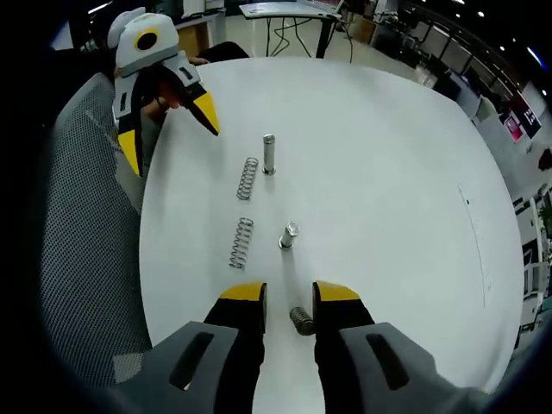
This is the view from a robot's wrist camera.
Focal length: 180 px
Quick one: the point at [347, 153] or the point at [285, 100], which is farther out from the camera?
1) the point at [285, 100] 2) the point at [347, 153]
1
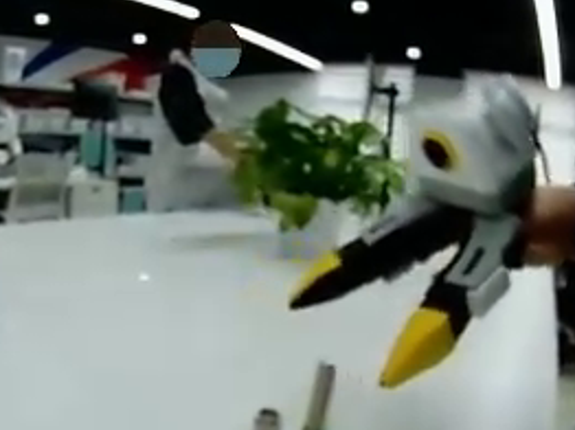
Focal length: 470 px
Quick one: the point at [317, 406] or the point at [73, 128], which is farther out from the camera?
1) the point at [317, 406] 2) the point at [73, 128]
2
